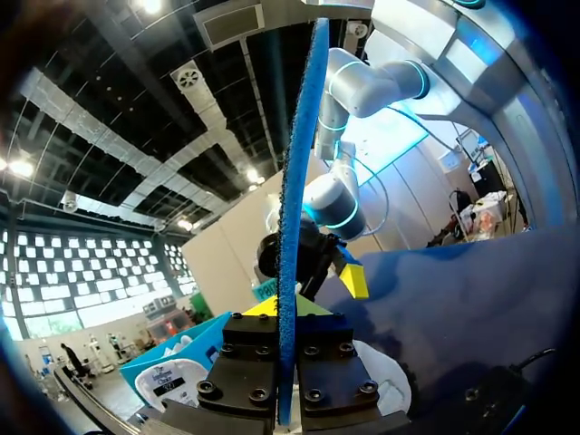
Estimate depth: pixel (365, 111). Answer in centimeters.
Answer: Maybe 34.3 cm.
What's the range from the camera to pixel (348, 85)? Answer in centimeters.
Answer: Close to 31.3 cm.
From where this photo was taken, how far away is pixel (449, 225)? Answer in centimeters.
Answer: Somewhere near 188.9 cm.
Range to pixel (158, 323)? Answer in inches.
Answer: I'd say 106.0 in.
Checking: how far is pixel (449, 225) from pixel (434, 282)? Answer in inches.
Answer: ~96.9 in
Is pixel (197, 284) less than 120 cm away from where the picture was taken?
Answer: No
